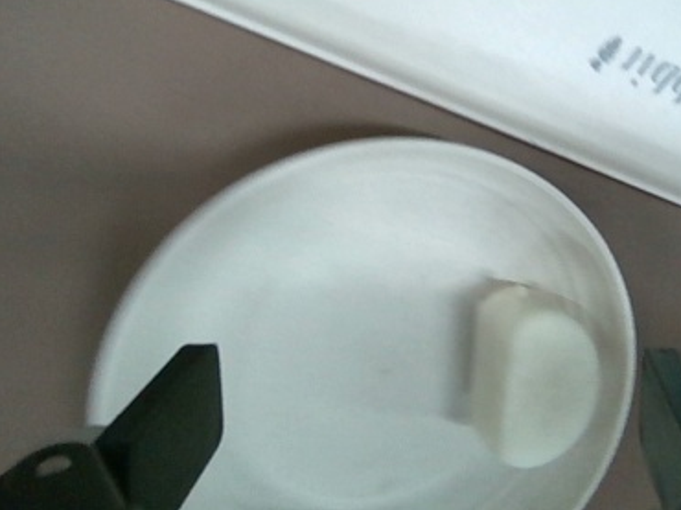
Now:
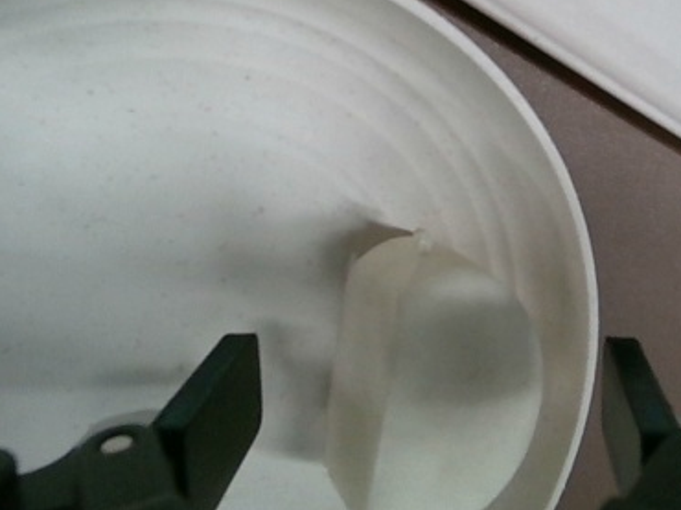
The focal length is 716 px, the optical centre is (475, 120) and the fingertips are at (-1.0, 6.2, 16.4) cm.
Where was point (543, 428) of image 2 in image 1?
[603, 399]
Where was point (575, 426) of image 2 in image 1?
[623, 397]
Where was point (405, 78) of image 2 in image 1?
[501, 195]
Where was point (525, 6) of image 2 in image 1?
[573, 136]
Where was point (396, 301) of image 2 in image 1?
[508, 330]
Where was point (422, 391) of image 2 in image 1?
[526, 381]
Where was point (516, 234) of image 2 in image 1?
[578, 279]
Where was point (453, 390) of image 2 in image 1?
[544, 380]
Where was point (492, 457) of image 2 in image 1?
[571, 418]
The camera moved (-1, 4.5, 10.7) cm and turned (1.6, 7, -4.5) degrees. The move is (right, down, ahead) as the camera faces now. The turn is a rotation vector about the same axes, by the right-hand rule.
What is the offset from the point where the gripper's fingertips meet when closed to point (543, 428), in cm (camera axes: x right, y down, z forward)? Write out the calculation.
Same point in image 1: (603, 399)
Lens distortion: small
Corrected for the turn = (603, 399) rotated by (-1.6, -7, 4.5) degrees = (492, 424)
Parallax in x = 492 - 543 = -51 px
Pixels from centre = 492 - 475 = 17 px
Depth = (focal length * move right - pixels from centre * move ahead) / parallax = (716 * (-1) - 17 * 10.7) / (-51) = (-716 - 181.9) / (-51) = -897.9 / (-51) = 17.6 cm
Right of the camera = (x - centre x) * depth / focal length = (543 - 475) * 17.6 / 716 = 1.7 cm
Down from the camera = (y - centre y) * depth / focal length = (428 - 120) * 17.6 / 716 = 7.6 cm
From the fingertips = (right, down, depth) - fingertips = (1.7, 7.6, 17.6) - (-1.0, 6.2, 16.4) = (2.7, 1.4, 1.2) cm
Between the fingers? maybe
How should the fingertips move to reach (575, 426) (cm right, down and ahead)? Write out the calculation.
Same point in image 1: (623, 397)
Lens distortion: small
Corrected for the turn = (623, 397) rotated by (-1.6, -7, 4.5) degrees = (512, 423)
Parallax in x = 512 - 575 = -63 px
Pixels from centre = 512 - 475 = 37 px
Depth = (focal length * move right - pixels from centre * move ahead) / parallax = (716 * (-1) - 37 * 10.7) / (-63) = (-716 - 395.9) / (-63) = -1111.9 / (-63) = 17.6 cm
Right of the camera = (x - centre x) * depth / focal length = (575 - 475) * 17.6 / 716 = 2.5 cm
Down from the camera = (y - centre y) * depth / focal length = (426 - 120) * 17.6 / 716 = 7.5 cm
From the fingertips = (right, down, depth) - fingertips = (2.5, 7.5, 17.6) - (-1.0, 6.2, 16.4) = (3.5, 1.3, 1.2) cm
Between the fingers? maybe
